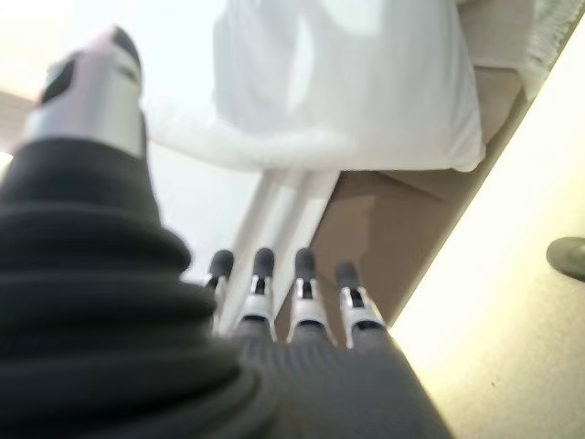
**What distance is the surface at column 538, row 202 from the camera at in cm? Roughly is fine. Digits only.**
49

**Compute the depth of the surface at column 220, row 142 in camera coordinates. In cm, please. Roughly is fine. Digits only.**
39

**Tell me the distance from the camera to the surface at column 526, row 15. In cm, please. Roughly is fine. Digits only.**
32

